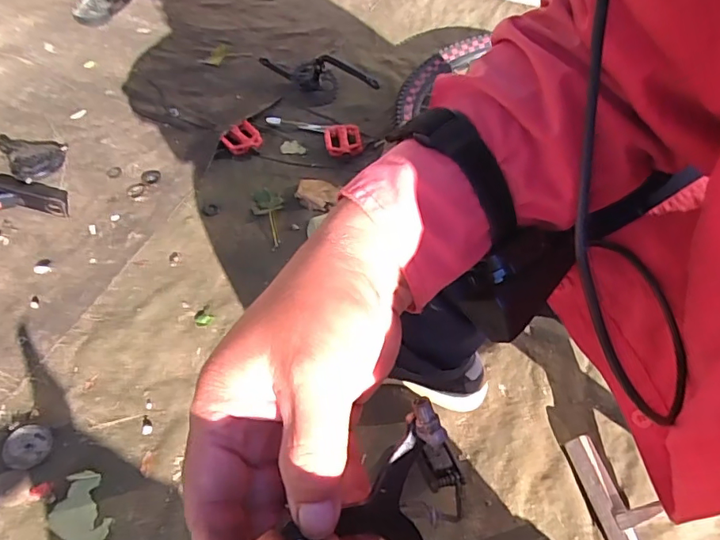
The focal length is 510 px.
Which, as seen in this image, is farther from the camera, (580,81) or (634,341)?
(634,341)

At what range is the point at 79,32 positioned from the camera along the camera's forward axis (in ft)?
4.224

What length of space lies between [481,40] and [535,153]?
962 millimetres

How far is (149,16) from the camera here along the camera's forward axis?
4.462ft

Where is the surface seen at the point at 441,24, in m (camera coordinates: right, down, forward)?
(0.216, -0.644, 1.312)

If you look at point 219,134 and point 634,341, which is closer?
point 634,341

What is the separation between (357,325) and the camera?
0.675 ft

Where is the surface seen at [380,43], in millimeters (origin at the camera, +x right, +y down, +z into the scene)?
(54, -571, 1266)

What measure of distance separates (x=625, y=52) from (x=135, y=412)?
2.440 feet

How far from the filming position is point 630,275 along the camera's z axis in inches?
12.47

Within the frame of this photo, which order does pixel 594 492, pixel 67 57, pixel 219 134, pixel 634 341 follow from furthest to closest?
pixel 67 57
pixel 219 134
pixel 594 492
pixel 634 341

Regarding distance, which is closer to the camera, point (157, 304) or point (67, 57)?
point (157, 304)

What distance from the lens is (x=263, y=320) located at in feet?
0.685

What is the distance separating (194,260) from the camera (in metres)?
0.893

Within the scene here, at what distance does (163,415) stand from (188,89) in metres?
0.771

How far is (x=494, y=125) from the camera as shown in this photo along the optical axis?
0.249 metres

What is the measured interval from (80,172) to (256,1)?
0.719 meters

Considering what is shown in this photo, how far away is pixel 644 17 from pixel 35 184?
1066 millimetres

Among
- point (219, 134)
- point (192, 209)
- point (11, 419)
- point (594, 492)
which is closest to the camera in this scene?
point (594, 492)

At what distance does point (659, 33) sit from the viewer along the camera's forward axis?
21.2cm

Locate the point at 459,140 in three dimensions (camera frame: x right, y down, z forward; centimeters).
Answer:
(5.0, -6.4, 24.7)

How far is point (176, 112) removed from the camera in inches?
44.71

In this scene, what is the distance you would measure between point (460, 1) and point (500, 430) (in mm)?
1128
